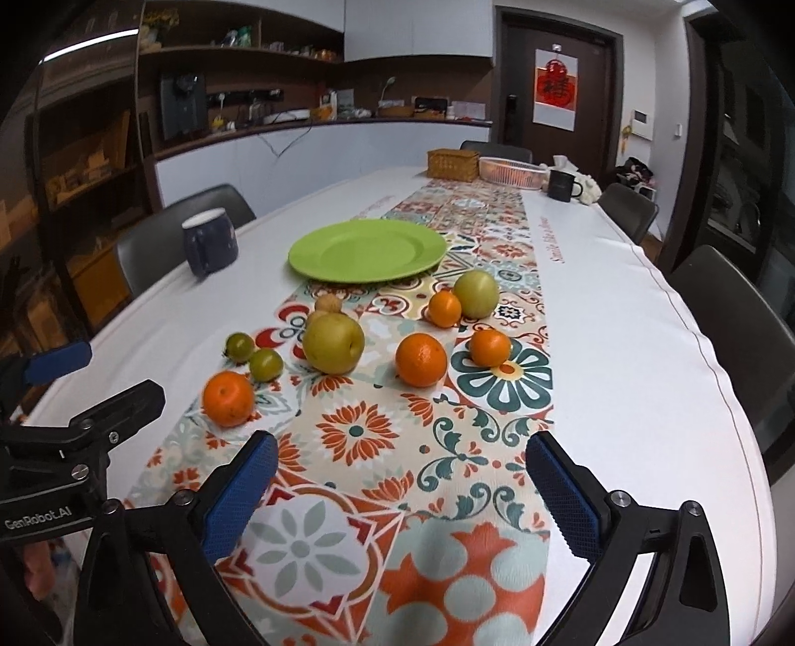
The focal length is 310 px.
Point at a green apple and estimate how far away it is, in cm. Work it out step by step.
Pixel: (335, 337)
Edge pixels: (319, 370), (346, 315)
Size in pixels = sqrt((346 - 319)^2 + (370 - 315)^2) = 61 px
True size: about 4.7 cm
Depth = focal length * true size / size in pixels = 310 * 4.7 / 61 = 23.9 cm
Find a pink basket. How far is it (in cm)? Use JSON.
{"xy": [498, 171], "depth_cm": 89.4}
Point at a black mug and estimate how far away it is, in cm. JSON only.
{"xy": [561, 182], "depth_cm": 78.2}
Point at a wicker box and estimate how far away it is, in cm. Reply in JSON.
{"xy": [445, 162], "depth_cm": 89.0}
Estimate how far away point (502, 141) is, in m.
1.906
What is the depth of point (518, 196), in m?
0.792
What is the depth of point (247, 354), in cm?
25.3
